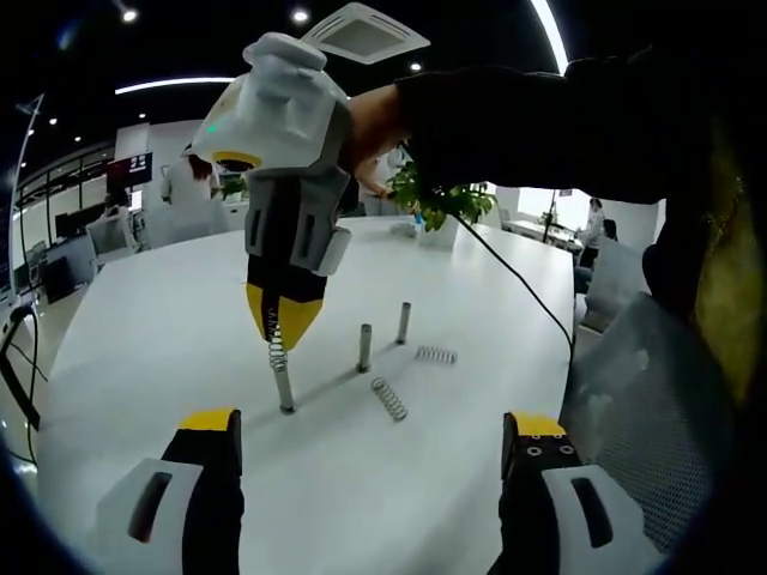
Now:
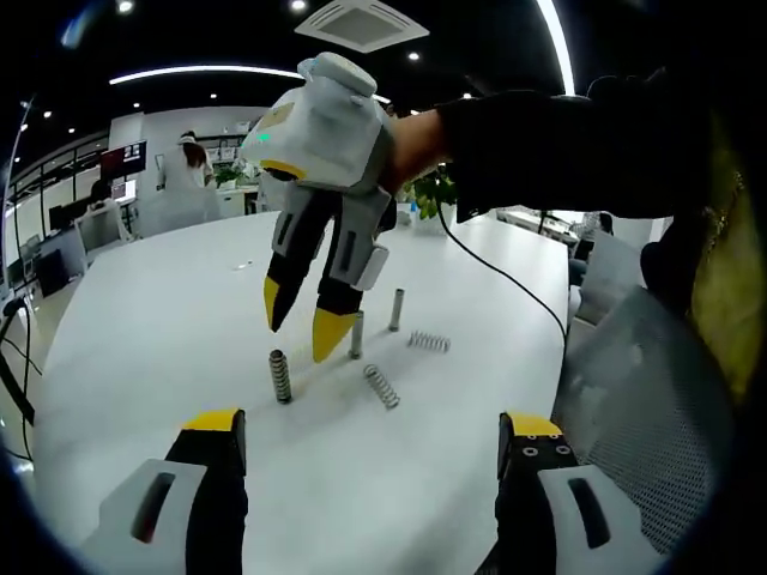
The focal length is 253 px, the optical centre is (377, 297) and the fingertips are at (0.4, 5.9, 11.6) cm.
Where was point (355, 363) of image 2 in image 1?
[362, 376]
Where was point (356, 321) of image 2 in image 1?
[363, 334]
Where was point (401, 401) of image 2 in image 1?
[408, 413]
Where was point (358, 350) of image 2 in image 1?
[366, 363]
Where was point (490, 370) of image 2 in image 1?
[497, 381]
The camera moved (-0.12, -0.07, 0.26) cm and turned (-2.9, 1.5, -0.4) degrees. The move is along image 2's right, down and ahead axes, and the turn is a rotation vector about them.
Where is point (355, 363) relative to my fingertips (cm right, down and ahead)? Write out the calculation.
Same point in image 1: (362, 376)
Lens distortion: small
Without the rotation = (362, 376) rotated by (2.9, -1.5, 0.4) degrees = (355, 362)
Shift in y = 362 − 363 = -1 px, too small to triangulate
Depth by eye ≈ 27.5 cm
Right of the camera ≈ -2.5 cm
Down from the camera ≈ 7.4 cm
Offset = (right, down, depth) − fingertips = (-2.5, 7.4, 27.5) − (0.4, 5.9, 11.6) = (-2.9, 1.5, 15.9) cm
Would closing now pinch that exact spot? no
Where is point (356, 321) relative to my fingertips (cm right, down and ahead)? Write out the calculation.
Same point in image 1: (363, 334)
Lens distortion: small
Without the rotation = (363, 334) rotated by (2.9, -1.5, 0.4) degrees = (356, 321)
Shift in x = 356 − 356 = 0 px, too small to triangulate
Depth by eye ≈ 26.0 cm
Right of the camera = (x − centre x) × depth / focal length = (356 − 377) × 26.0 / 253 = -2.2 cm
Down from the camera = (y − centre y) × depth / focal length = (321 − 297) × 26.0 / 253 = 2.5 cm
Offset = (right, down, depth) − fingertips = (-2.2, 2.5, 26.0) − (0.4, 5.9, 11.6) = (-2.6, -3.4, 14.4) cm
Would closing now pinch that exact spot? no
